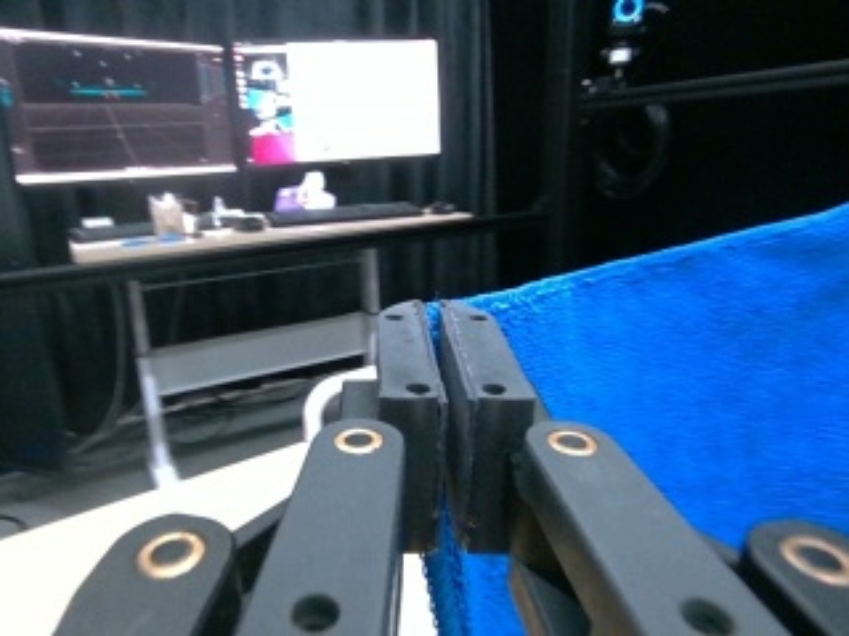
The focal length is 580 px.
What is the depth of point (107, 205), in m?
1.814
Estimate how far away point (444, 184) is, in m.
2.524
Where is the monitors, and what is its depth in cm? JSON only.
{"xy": [210, 107], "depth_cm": 161.7}
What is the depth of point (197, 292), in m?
2.039
